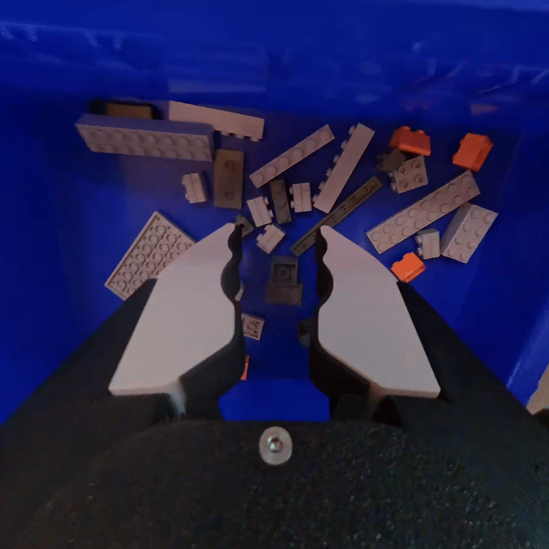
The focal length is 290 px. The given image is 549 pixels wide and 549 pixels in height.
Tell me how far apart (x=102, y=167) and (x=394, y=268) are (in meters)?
0.180

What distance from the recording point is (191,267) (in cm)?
9.7

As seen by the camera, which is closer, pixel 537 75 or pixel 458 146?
pixel 537 75

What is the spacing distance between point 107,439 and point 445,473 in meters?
0.059

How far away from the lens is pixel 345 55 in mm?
74

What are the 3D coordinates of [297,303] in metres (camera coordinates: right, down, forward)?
(0.015, 0.018, 0.190)

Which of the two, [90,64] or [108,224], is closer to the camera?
[90,64]

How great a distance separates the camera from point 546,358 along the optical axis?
14.6 centimetres

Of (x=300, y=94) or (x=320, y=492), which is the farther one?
(x=300, y=94)

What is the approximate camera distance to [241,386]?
21.9 centimetres

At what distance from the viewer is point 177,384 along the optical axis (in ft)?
0.213

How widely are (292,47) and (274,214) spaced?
0.097 meters

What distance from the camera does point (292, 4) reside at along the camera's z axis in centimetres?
5.5

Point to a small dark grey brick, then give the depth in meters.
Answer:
(284, 281), 0.176 meters

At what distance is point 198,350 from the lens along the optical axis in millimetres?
72

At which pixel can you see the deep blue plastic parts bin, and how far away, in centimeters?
(308,30), 6.4 centimeters

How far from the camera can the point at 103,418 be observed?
0.059 m

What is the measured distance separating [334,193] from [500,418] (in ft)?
0.392

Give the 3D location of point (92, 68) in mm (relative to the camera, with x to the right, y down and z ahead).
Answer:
(-67, -77, 100)
